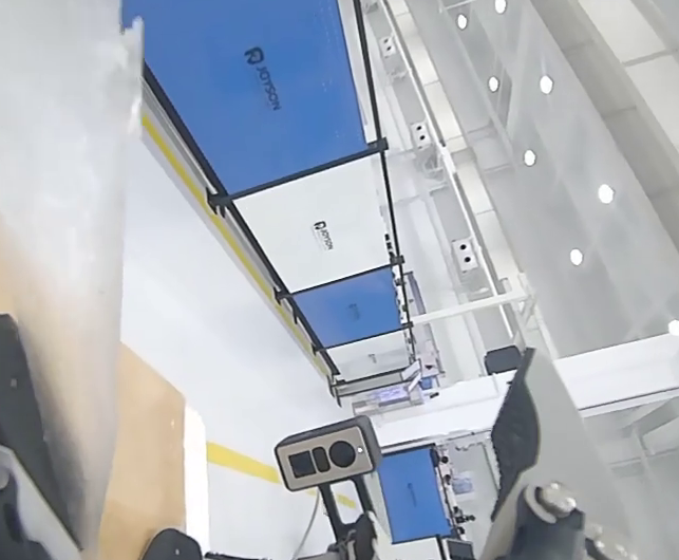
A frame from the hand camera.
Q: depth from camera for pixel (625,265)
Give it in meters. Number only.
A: 5.95
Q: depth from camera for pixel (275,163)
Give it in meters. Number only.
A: 2.96
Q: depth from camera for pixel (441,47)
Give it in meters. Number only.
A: 7.71
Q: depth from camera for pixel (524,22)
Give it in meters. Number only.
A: 6.70
